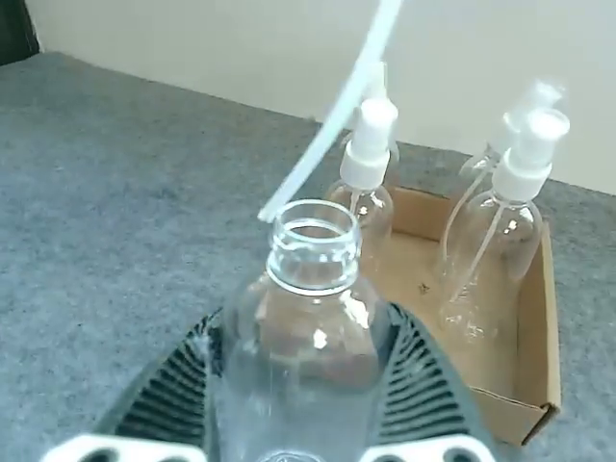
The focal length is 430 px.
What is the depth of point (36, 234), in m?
0.34
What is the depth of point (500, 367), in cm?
26.0
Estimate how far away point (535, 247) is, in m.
0.23
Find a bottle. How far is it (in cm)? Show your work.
Pixel: (360, 192)
Edges: (331, 185), (385, 188)
Size in pixels = sqrt((385 - 331)**2 + (188 - 185)**2) = 54 px
Actual size ~ 2.9 cm
Distance from the camera = focal length * actual size / size in pixels = 430 * 2.9 / 54 = 23.1 cm
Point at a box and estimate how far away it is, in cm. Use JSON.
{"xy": [525, 406], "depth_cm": 20.2}
